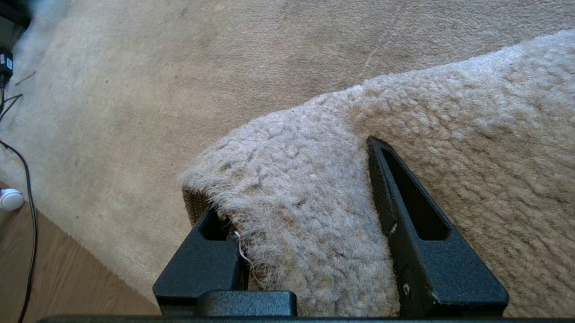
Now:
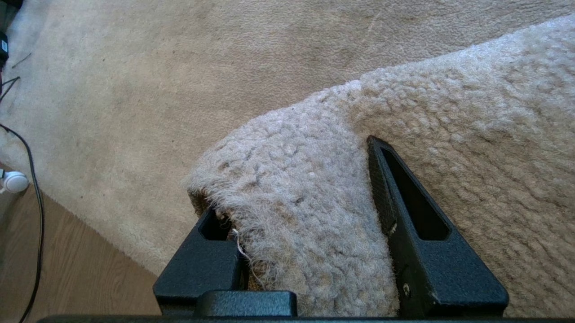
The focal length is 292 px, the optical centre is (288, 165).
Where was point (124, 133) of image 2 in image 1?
[124, 154]
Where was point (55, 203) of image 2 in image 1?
[49, 223]
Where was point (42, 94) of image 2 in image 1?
[43, 112]
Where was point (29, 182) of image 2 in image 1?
[25, 200]
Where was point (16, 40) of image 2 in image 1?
[21, 58]
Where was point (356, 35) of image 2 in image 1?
[354, 69]
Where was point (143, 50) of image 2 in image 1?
[146, 73]
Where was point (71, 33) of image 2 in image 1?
[76, 54]
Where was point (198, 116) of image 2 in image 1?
[198, 141]
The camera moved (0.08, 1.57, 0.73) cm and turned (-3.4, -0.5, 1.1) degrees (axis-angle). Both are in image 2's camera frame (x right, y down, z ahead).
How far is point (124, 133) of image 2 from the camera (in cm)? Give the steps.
Match in image 1: (124, 154)
Lens distortion: small
Corrected for the turn = (124, 154) rotated by (3.4, 0.5, -1.1) degrees = (126, 140)
Parallax in y = 140 - 133 = 7 px, too small to triangulate
Estimated depth ≈ 64.2 cm
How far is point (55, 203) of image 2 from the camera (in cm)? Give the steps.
Match in image 1: (49, 223)
Lens distortion: small
Corrected for the turn = (49, 223) rotated by (3.4, 0.5, -1.1) degrees = (57, 209)
Parallax in y = 209 - 203 = 6 px, too small to triangulate
Estimated depth ≈ 73.5 cm
